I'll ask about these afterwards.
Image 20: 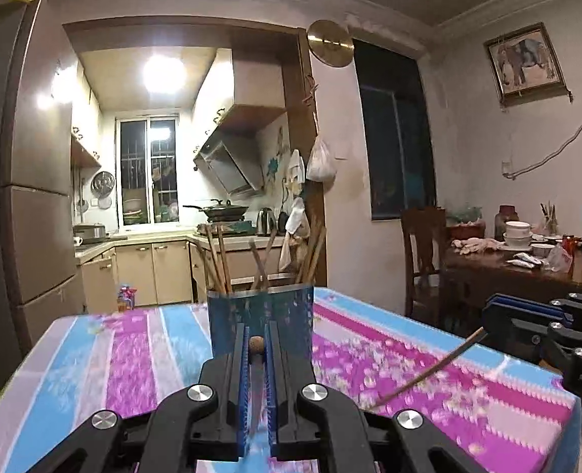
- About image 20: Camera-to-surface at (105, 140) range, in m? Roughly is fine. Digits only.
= 3.0
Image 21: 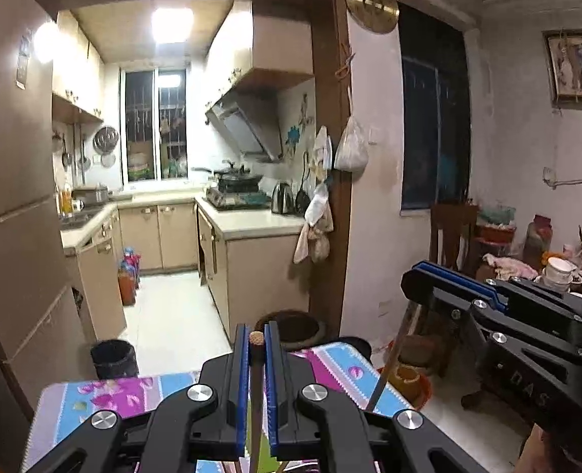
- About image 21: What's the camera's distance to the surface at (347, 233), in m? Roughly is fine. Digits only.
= 1.6
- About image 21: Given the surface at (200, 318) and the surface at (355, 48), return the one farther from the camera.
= surface at (200, 318)
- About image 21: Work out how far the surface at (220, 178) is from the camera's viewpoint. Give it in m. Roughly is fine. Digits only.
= 2.3
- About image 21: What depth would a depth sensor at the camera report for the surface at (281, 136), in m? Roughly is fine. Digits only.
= 2.2
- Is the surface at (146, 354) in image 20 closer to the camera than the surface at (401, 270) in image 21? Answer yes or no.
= yes
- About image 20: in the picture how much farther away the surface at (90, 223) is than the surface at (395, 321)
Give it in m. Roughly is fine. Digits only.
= 2.4
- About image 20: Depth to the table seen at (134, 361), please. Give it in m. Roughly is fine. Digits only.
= 0.4
